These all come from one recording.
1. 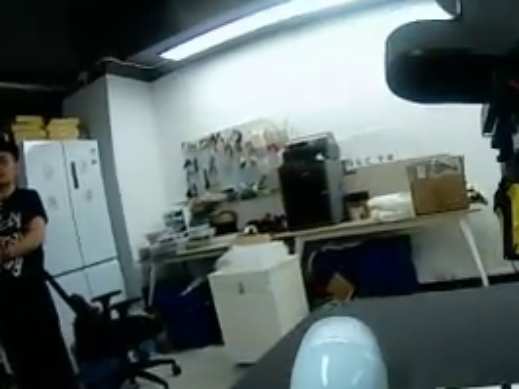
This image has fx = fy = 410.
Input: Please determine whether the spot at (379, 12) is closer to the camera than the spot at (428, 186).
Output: No.
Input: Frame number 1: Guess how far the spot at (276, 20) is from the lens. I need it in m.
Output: 3.20 m.
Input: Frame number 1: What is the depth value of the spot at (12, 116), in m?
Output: 3.43 m.
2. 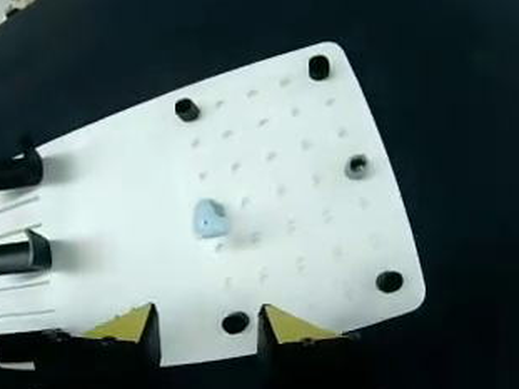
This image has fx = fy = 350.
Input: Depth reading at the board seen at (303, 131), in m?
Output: 0.19 m.
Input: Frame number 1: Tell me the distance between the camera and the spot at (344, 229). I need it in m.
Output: 2.65 m.
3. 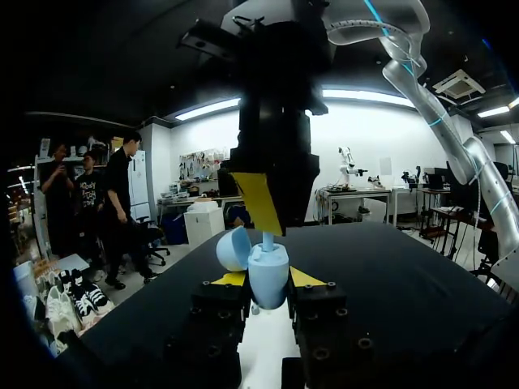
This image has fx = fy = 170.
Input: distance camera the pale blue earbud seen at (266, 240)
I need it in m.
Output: 0.10 m.
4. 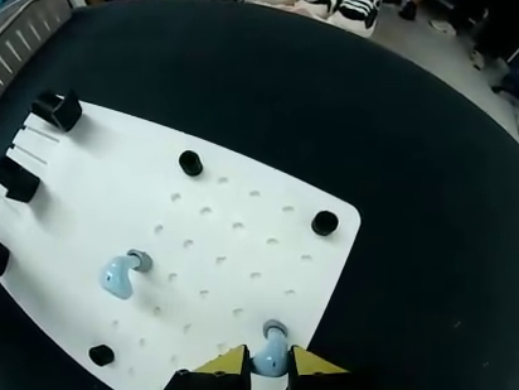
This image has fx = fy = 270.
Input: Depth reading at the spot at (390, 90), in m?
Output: 0.19 m.
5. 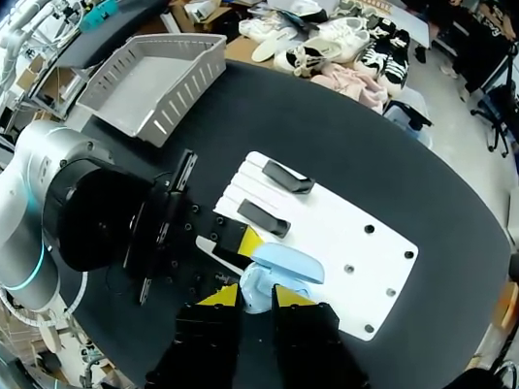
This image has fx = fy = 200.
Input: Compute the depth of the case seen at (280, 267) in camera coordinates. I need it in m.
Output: 0.11 m.
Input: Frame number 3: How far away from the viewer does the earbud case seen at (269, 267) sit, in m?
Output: 0.09 m.
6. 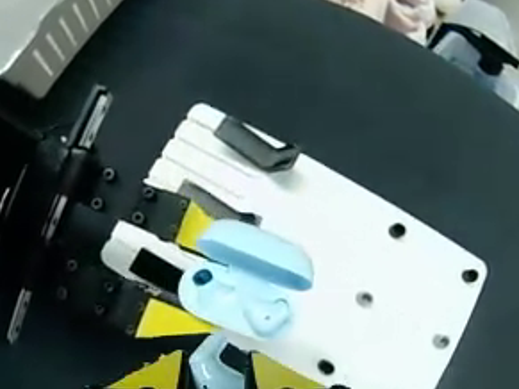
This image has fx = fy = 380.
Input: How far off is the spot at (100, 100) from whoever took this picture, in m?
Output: 0.17 m.
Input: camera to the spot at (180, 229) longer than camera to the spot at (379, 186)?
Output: No.
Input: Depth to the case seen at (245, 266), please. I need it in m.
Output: 0.15 m.
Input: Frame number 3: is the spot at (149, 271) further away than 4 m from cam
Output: No.
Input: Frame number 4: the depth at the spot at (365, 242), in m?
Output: 0.15 m.
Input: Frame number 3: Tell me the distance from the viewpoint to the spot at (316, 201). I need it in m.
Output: 2.98 m.
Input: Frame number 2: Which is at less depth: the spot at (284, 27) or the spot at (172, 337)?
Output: The spot at (172, 337).
